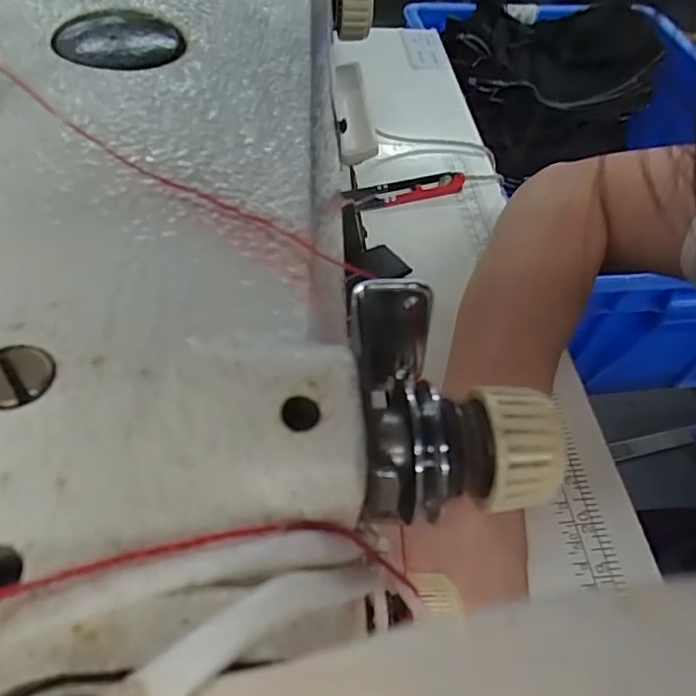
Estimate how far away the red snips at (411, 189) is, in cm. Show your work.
Opposite edges: (347, 202), (465, 181)
Real size ≈ 8.9 cm
Apparent size = sqrt((465 - 347)^2 + (202 - 181)^2) = 120 px
Focal length ≈ 570 px
Depth = focal length * real size / apparent size = 570 * 8.9 / 120 = 42.3 cm
